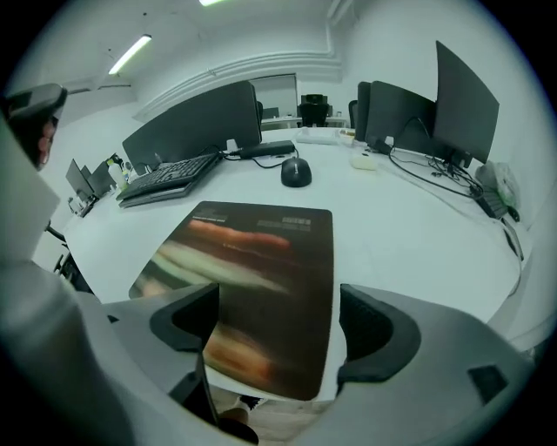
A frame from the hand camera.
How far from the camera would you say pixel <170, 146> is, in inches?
Depth: 17.9in.
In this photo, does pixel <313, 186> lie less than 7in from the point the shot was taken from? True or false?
False
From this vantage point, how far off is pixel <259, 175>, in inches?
Somewhere near 11.7in.
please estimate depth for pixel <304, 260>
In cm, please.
It's roughly 13.1cm from the lens.
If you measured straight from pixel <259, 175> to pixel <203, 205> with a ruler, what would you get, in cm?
It's about 14.3cm.
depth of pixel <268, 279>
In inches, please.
About 4.7in.
